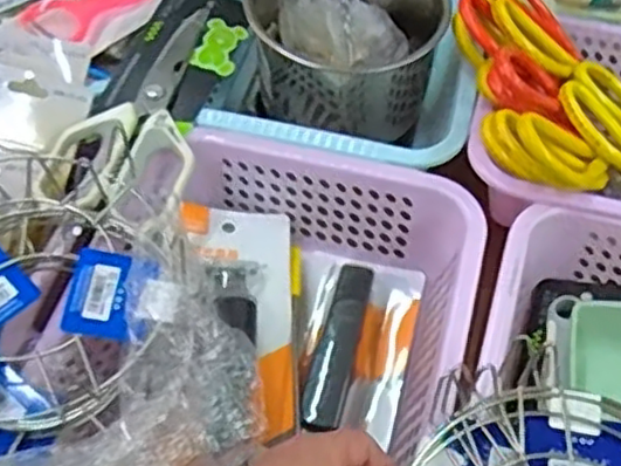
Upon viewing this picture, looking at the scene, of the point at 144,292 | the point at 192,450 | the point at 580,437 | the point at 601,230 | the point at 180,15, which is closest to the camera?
the point at 192,450

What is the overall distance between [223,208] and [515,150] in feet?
0.726

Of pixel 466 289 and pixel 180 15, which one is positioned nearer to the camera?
pixel 466 289

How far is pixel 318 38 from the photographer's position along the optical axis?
65.2cm

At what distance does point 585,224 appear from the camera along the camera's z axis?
0.545 m

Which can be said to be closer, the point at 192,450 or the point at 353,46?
the point at 192,450

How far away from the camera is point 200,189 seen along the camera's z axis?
1.917 ft

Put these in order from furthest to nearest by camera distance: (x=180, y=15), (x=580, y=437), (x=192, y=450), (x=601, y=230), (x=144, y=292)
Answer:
(x=180, y=15) → (x=601, y=230) → (x=144, y=292) → (x=580, y=437) → (x=192, y=450)

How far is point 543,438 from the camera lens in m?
0.423

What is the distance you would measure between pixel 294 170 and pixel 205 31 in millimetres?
146

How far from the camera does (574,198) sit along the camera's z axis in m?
0.538

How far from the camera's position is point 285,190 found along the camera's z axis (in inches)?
23.08

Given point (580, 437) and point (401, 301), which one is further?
point (401, 301)

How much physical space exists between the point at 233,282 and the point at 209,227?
6.3 centimetres

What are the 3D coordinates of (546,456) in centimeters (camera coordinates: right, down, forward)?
(12.4, 11.7, 41.0)

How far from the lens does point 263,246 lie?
0.585 m

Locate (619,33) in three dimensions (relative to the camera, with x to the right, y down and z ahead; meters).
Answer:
(0.269, -0.174, 0.663)

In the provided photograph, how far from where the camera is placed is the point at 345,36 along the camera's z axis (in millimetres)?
638

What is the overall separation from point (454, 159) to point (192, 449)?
29.9 centimetres

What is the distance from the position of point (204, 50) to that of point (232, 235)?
15.0cm

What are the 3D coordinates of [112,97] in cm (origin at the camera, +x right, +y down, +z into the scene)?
(-14.5, -10.0, 58.7)

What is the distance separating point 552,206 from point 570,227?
2.2cm

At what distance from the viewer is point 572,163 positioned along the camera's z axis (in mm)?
543
